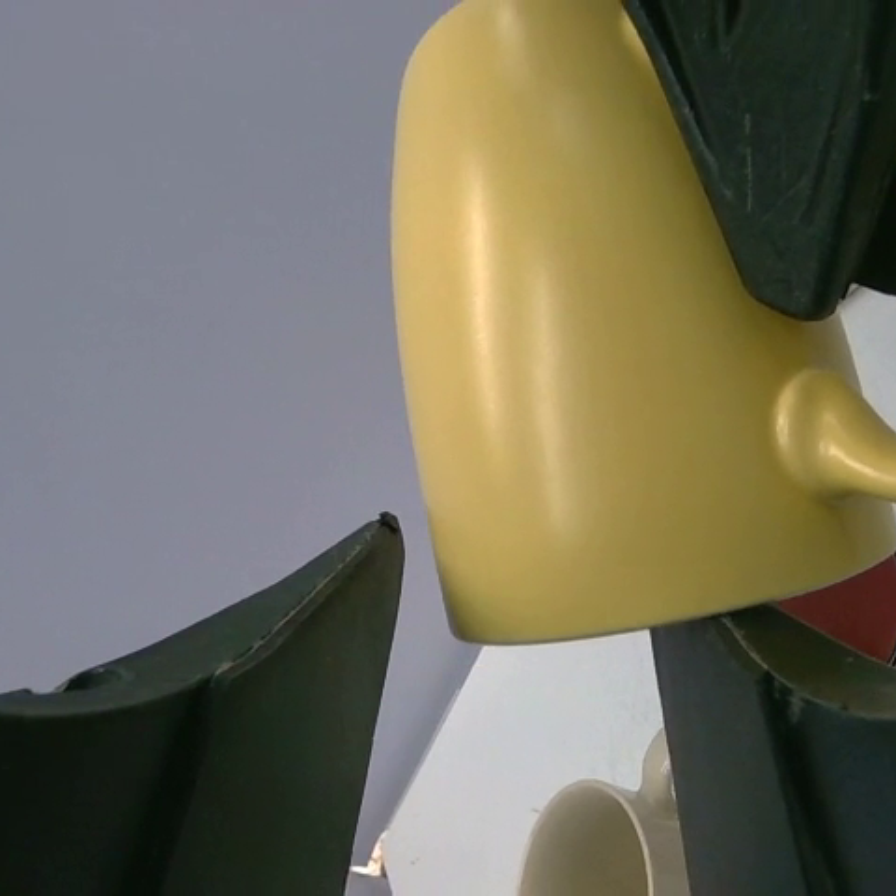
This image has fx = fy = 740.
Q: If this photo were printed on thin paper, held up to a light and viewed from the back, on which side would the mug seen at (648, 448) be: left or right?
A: left
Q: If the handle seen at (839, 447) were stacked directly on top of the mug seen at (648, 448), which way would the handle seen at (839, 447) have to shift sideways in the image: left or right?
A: left
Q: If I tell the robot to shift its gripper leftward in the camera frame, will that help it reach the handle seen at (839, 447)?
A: no
